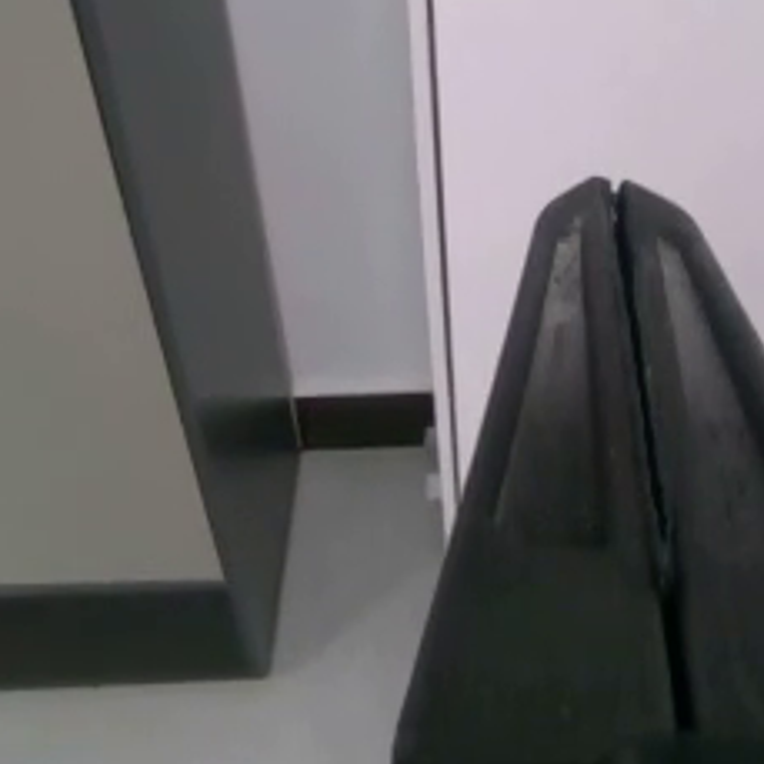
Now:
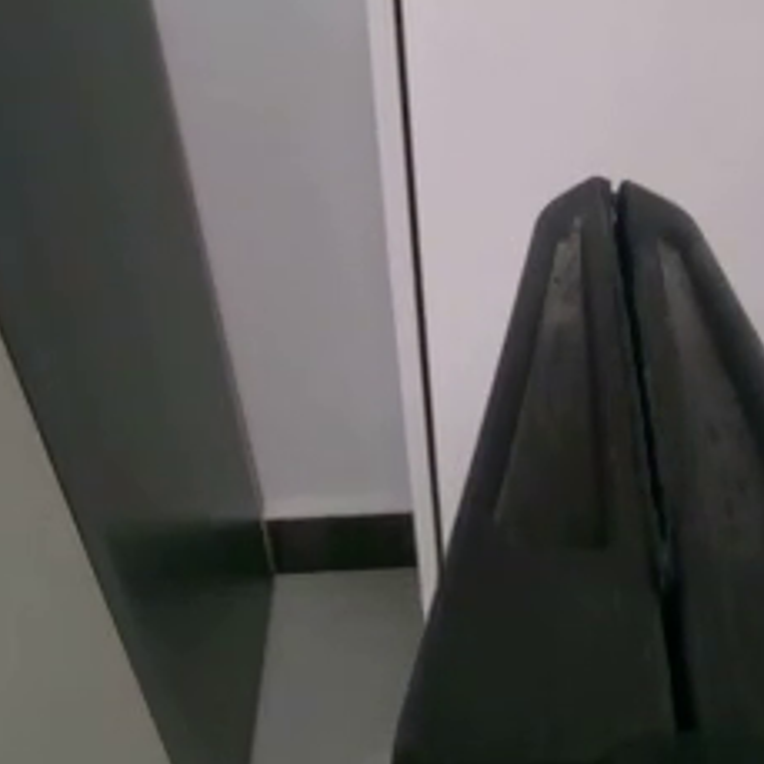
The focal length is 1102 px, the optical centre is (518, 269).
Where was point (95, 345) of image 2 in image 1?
[172, 180]
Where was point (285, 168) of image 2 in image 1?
[319, 68]
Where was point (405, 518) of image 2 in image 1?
[425, 398]
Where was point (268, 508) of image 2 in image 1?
[297, 387]
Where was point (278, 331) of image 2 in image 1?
[310, 219]
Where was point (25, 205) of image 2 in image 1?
[129, 45]
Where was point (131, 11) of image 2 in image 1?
out of view
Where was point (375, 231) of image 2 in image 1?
[395, 127]
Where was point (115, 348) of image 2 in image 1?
[185, 190]
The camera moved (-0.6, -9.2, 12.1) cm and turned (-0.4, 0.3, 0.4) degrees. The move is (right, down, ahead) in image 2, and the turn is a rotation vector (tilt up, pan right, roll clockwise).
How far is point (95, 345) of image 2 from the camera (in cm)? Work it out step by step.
Match in image 1: (172, 180)
Lens distortion: small
Corrected for the turn = (172, 180) rotated by (0.4, -0.3, -0.4) degrees = (165, 175)
Shift in y = 175 − 345 = -170 px
Pixels from centre = 175 − 269 = -94 px
Depth = (focal length × move down − pixels from centre × move ahead) ÷ shift = (1102 × (-9.2) − (-94) × 12.1) ÷ (-170) = (-10138.4 − (-1137.4)) ÷ (-170) = -9001 ÷ (-170) = 52.9 cm
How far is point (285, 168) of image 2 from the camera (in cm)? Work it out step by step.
Match in image 1: (319, 68)
Lens distortion: small
Corrected for the turn = (319, 68) rotated by (0.4, -0.3, -0.4) degrees = (311, 61)
Shift in y = 61 − 168 = -107 px
Pixels from centre = 61 − 269 = -208 px
Depth = (focal length × move down − pixels from centre × move ahead) ÷ shift = (1102 × (-9.2) − (-208) × 12.1) ÷ (-107) = (-10138.4 − (-2516.8)) ÷ (-107) = -7621.6 ÷ (-107) = 71.2 cm
